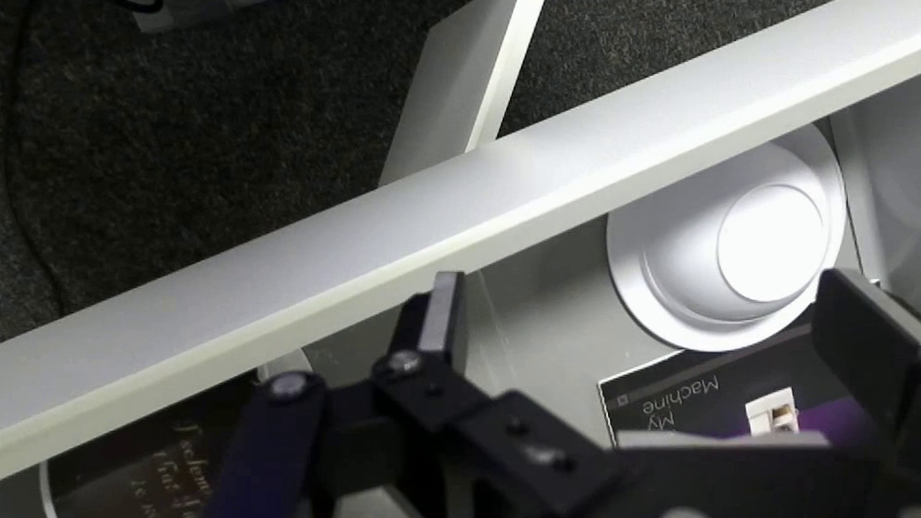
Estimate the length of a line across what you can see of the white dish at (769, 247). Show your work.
Real size ≈ 16.2 cm
Opposite edges: (624, 304), (844, 204)
Size in pixels = √((844 − 624)² + (304 − 204)²) = 242 px
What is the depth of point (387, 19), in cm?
100.3
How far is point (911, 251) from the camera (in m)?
0.41
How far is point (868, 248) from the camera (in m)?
0.43
